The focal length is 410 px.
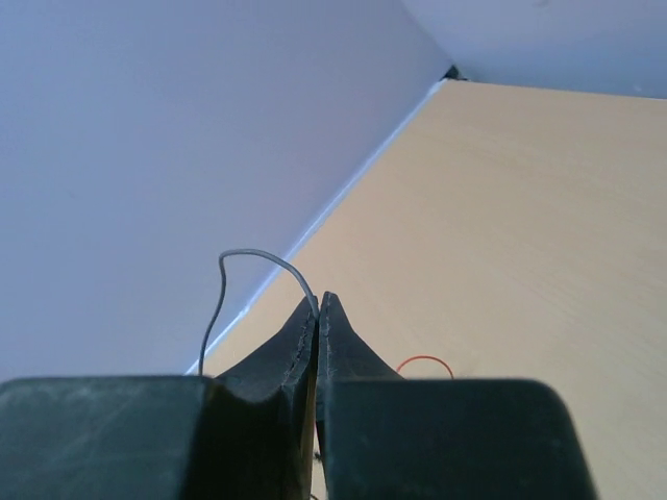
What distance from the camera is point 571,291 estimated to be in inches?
11.54

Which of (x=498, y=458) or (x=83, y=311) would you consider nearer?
(x=498, y=458)

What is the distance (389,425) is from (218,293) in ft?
2.411

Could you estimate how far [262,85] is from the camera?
60.6 centimetres

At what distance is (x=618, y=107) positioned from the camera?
355 mm

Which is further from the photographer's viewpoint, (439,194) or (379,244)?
(379,244)

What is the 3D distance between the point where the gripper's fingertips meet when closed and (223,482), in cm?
11.2

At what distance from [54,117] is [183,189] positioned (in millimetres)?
189

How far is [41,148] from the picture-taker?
564mm

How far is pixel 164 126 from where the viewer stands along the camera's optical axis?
59.3 centimetres

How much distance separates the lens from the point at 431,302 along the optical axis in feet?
1.281

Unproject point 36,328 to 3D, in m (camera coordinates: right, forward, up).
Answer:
(-0.492, 0.671, -0.125)

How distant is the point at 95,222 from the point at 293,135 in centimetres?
33.2

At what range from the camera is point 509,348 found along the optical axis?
0.305 metres

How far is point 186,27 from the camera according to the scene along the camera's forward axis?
21.60 inches

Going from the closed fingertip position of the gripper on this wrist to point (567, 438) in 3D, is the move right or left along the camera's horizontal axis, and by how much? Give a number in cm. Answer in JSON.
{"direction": "right", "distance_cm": 2.3}

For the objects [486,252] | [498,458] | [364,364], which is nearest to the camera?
[498,458]

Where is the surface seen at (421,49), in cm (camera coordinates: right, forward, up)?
(13.6, 64.3, 32.0)

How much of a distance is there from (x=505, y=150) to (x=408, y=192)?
0.443ft

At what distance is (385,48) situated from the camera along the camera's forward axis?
62.8cm

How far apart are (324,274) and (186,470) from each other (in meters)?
0.543

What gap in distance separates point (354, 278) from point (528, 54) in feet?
1.078

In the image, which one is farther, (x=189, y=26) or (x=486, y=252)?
(x=189, y=26)

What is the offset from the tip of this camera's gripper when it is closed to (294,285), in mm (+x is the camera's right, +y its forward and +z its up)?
(-56, 471, -30)

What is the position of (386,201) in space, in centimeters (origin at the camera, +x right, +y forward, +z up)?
(6.9, 56.0, 7.0)

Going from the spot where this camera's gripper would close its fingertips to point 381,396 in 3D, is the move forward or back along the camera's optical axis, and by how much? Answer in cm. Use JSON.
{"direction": "back", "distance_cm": 11.6}

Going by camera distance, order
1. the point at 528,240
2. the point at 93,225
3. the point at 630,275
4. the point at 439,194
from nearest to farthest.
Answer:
1. the point at 630,275
2. the point at 528,240
3. the point at 439,194
4. the point at 93,225
